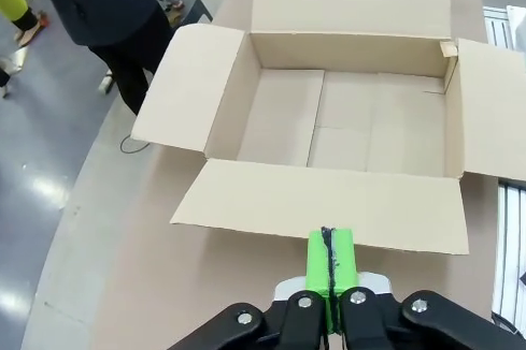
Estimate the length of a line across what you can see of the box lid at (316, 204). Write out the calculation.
Real span ≈ 33.5 cm
Opposite edges: (186, 194), (464, 217)
Span in the image = √((464 − 186)² + (217 − 194)²) = 279 px
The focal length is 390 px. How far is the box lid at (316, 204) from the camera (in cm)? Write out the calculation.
Distance from the camera = focal length × real span / span in the image = 390 × 33.5 / 279 = 46.8 cm
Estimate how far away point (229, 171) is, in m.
0.51
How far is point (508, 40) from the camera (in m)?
0.88
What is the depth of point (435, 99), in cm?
65.3
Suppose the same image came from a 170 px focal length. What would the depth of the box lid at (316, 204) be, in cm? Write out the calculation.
Distance from the camera = focal length × real span / span in the image = 170 × 33.5 / 279 = 20.4 cm
